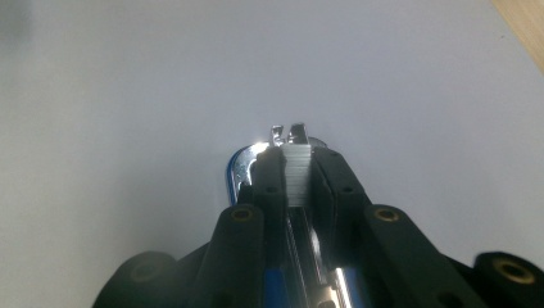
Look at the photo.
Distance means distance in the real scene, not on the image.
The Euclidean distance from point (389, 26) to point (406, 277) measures 199mm.
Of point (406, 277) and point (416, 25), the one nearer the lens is point (406, 277).
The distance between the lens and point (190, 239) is 137mm.
